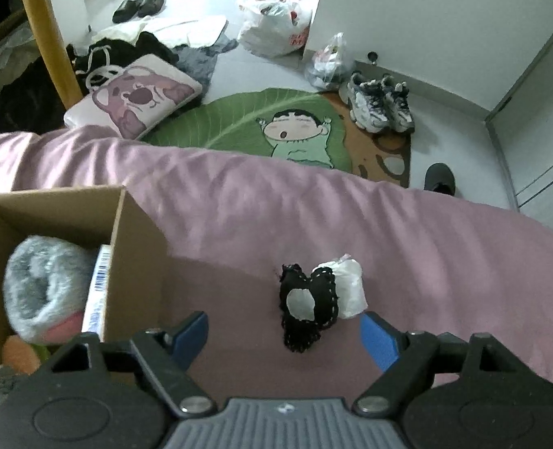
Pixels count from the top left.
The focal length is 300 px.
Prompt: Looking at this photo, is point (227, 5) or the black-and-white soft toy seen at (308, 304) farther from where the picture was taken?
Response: Point (227, 5) lies farther out.

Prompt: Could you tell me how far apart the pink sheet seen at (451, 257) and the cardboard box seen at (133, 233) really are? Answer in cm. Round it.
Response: 27 cm

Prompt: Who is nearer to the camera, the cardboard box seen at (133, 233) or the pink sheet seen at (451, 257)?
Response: The cardboard box sits closer.

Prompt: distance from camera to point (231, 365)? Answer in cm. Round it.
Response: Its depth is about 20 cm.

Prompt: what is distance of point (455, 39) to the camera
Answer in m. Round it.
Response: Approximately 0.81 m.

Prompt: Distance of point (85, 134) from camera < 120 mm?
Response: No.

